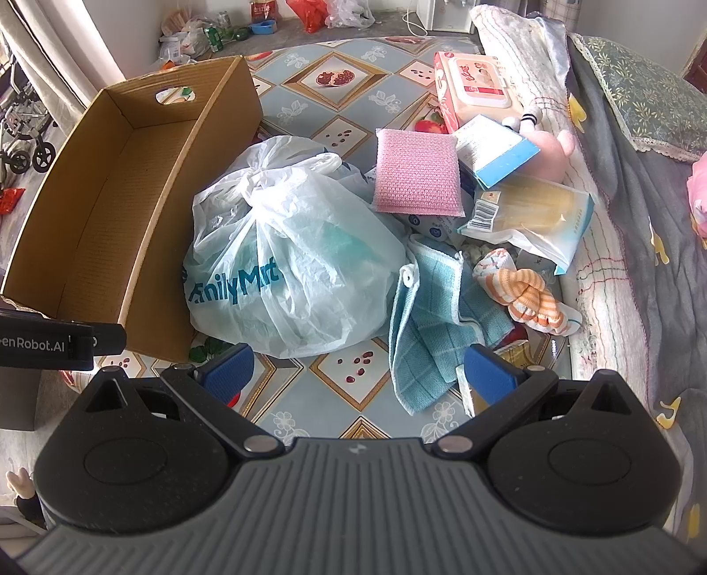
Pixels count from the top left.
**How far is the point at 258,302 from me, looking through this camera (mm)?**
Looks like 265 millimetres.

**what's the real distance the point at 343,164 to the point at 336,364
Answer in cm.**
Around 19.5 centimetres, point to point.

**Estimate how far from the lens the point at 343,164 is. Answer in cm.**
Approximately 31.1 centimetres.

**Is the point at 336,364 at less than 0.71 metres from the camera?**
yes

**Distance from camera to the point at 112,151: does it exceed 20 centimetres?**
yes

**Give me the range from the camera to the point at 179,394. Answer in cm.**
The depth is 7.0 centimetres.

